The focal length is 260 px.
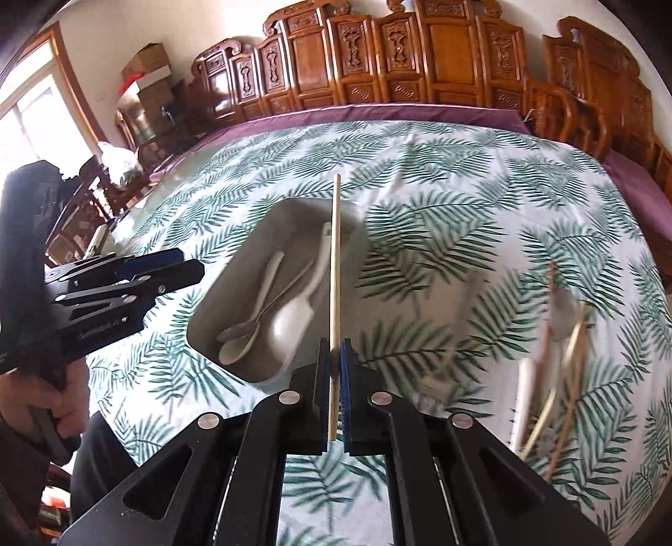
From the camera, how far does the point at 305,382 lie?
0.299 ft

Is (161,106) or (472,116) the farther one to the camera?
(161,106)

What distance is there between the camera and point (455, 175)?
35.0cm

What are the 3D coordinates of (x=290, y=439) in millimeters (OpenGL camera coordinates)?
(-13, -47, -67)

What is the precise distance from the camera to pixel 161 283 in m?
0.135

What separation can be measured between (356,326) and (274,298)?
0.099 meters

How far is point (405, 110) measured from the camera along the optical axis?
851mm

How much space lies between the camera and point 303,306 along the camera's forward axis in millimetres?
240

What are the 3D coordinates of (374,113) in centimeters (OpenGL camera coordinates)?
(16.2, 70.1, -89.0)

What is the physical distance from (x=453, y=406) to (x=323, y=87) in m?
1.415

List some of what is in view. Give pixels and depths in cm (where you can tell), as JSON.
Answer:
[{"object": "tray", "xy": [235, 269], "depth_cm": 26.6}, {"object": "pale wooden chopstick", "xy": [334, 273]}]

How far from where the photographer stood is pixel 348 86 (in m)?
1.001

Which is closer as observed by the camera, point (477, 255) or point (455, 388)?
point (455, 388)

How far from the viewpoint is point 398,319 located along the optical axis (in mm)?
236

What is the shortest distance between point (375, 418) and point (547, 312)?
0.237m

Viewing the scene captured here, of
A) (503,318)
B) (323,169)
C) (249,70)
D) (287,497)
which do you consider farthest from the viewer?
(249,70)

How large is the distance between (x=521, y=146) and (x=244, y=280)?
0.577 metres

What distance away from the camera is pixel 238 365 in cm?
22.6
